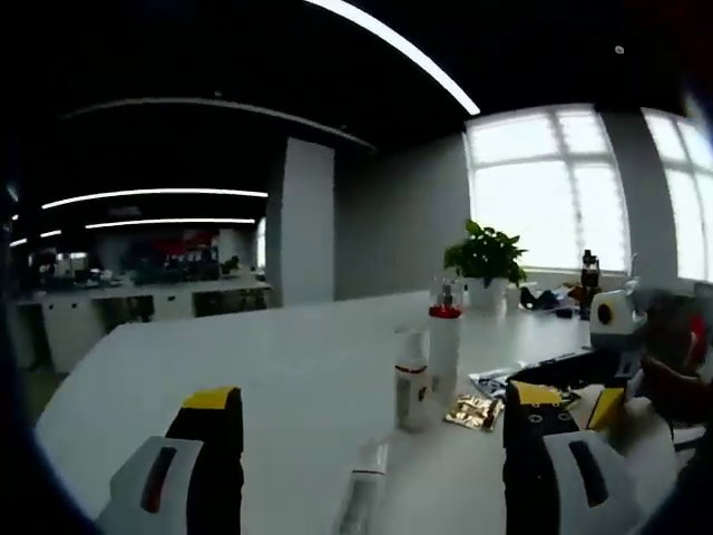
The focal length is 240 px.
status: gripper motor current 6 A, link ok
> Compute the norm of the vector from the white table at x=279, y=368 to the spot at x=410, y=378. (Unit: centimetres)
27 cm
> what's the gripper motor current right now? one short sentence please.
the gripper motor current is 6 A.
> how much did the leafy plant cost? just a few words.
can't tell from the photo
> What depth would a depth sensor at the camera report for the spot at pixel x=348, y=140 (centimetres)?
278 cm
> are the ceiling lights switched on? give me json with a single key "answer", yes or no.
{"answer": "yes"}
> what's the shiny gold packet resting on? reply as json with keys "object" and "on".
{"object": "shiny gold packet", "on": "white table"}
